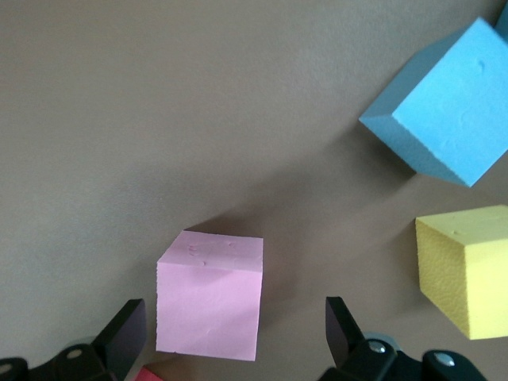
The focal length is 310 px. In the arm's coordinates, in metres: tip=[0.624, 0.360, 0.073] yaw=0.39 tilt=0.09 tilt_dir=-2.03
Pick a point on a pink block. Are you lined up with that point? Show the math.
Pink block: pixel (209, 273)
Spot straight below the gripper: (238, 291)
Gap right in the picture ≈ -0.017 m
Gap up in the picture ≈ 0.011 m
Picture right, in the arm's axes = (cos(yaw), sin(yaw)) = (cos(0.39), sin(0.39)) = (0.925, 0.380)
Picture up, in the arm's axes = (-sin(yaw), cos(yaw)) = (-0.380, 0.925)
Move = gap right × picture right + gap up × picture up = -0.017 × (0.925, 0.380) + 0.011 × (-0.380, 0.925) = (-0.020, 0.004) m
Target = tip + move = (0.624, 0.360) + (-0.020, 0.004) = (0.604, 0.364) m
Distance to move = √((-0.020)² + 0.004²) = 0.02040 m
Lined up (within 0.02 m)? 0.02040 ≥ 0.02, so no
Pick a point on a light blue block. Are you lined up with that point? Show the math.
Light blue block: pixel (440, 114)
Spot straight below the gripper: (238, 291)
Gap right in the picture ≈ 0.108 m
Gap up in the picture ≈ 0.099 m
Picture right, in the arm's axes = (cos(yaw), sin(yaw)) = (cos(0.39), sin(0.39)) = (0.925, 0.380)
Picture up, in the arm's axes = (-sin(yaw), cos(yaw)) = (-0.380, 0.925)
Move = gap right × picture right + gap up × picture up = 0.108 × (0.925, 0.380) + 0.099 × (-0.380, 0.925) = (0.062, 0.133) m
Target = tip + move = (0.624, 0.360) + (0.062, 0.133) = (0.686, 0.493) m
Distance to move = √(0.062² + 0.133²) = 0.147 m
Lined up (within 0.02 m)? 0.147 ≥ 0.02, so no
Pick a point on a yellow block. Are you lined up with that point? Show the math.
Yellow block: pixel (463, 245)
Spot straight below the gripper: (238, 291)
Gap right in the picture ≈ 0.130 m
Gap up in the picture ≈ 0.024 m
Picture right, in the arm's axes = (cos(yaw), sin(yaw)) = (cos(0.39), sin(0.39)) = (0.925, 0.380)
Picture up, in the arm's axes = (-sin(yaw), cos(yaw)) = (-0.380, 0.925)
Move = gap right × picture right + gap up × picture up = 0.130 × (0.925, 0.380) + 0.024 × (-0.380, 0.925) = (0.111, 0.072) m
Target = tip + move = (0.624, 0.360) + (0.111, 0.072) = (0.735, 0.432) m
Distance to move = √(0.111² + 0.072²) = 0.132 m
Lined up (within 0.02 m)? 0.132 ≥ 0.02, so no
